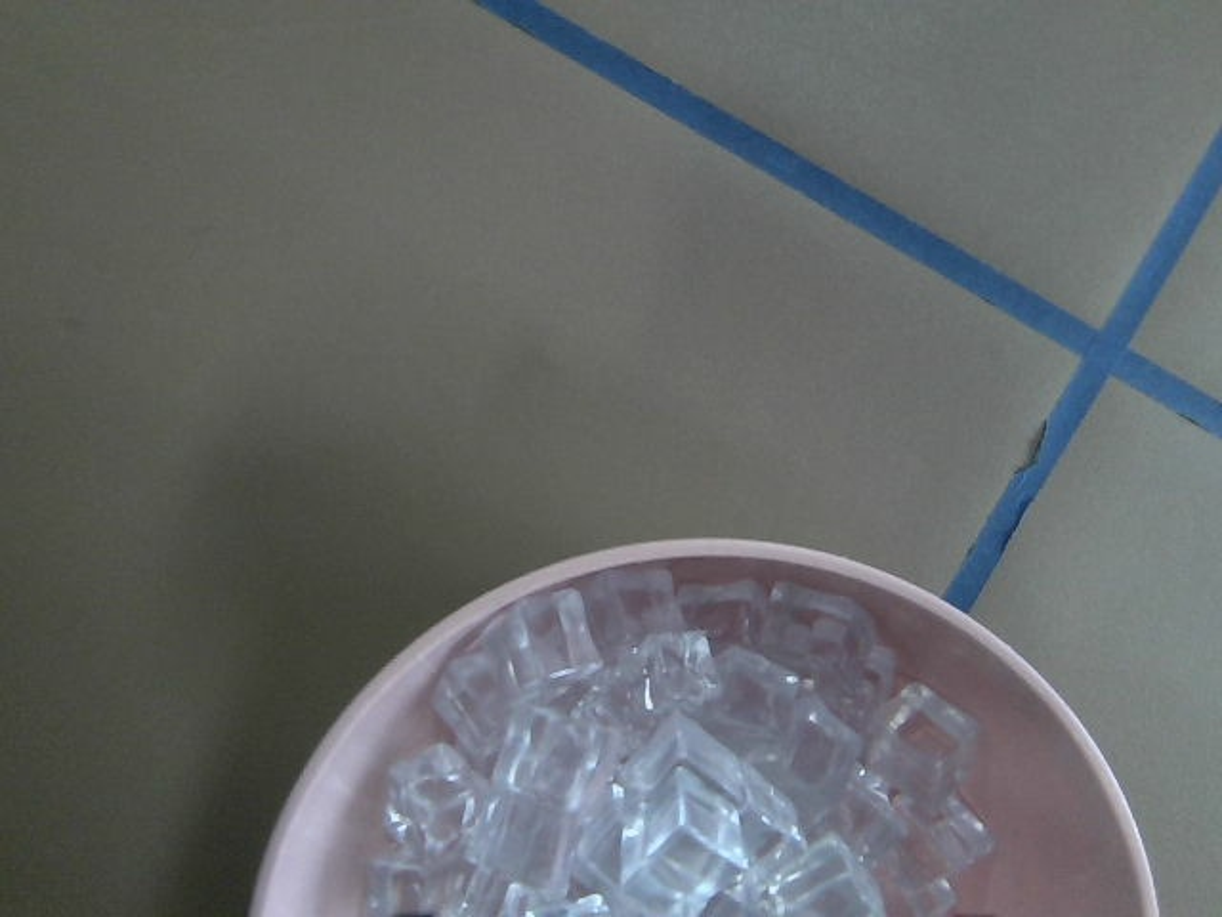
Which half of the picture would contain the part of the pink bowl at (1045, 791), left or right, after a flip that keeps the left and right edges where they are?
Right.
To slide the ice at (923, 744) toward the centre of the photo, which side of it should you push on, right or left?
Right.
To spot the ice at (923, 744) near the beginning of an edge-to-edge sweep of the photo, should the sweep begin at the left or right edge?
Right.
